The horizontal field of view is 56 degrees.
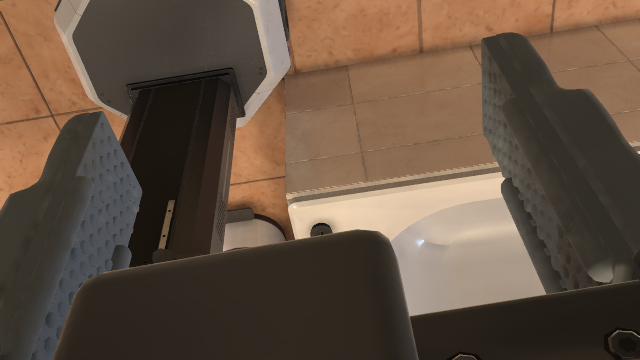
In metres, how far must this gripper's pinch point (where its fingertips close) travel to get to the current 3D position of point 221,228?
0.906

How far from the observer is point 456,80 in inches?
58.58

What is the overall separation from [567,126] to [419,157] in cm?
117.3

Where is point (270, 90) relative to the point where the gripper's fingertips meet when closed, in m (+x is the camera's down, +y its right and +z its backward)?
(-0.200, -0.114, -1.290)

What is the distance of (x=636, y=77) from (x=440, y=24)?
0.487m

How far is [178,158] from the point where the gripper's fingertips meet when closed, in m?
0.992

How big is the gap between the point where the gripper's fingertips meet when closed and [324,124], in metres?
1.272

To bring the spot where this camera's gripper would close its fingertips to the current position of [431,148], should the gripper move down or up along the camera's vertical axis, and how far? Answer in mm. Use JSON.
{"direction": "up", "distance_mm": 52}

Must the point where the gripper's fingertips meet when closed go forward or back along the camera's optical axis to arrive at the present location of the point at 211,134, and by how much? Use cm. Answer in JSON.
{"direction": "forward", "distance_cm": 101.0}

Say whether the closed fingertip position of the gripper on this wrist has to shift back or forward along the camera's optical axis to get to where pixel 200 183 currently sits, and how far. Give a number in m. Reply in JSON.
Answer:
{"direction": "forward", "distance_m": 0.888}

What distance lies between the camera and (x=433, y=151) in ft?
4.201

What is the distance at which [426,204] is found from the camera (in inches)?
49.02

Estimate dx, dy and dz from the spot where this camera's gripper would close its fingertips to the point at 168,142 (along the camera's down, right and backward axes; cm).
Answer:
(-5.7, -28.8, -100.5)

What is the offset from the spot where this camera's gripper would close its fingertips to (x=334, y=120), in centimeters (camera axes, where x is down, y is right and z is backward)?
(-12.6, 4.0, -127.3)

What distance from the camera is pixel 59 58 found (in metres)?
1.580

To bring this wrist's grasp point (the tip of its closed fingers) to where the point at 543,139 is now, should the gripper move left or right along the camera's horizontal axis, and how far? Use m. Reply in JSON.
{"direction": "right", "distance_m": 0.047}

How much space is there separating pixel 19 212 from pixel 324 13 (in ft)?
4.872

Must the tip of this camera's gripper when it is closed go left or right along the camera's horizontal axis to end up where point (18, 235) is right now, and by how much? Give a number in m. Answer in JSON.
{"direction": "left", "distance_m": 0.053}

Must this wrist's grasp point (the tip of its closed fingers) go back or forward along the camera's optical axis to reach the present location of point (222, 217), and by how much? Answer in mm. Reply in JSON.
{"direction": "forward", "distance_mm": 907}

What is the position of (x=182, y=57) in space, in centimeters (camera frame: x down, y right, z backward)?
(-27.1, -30.4, -132.7)
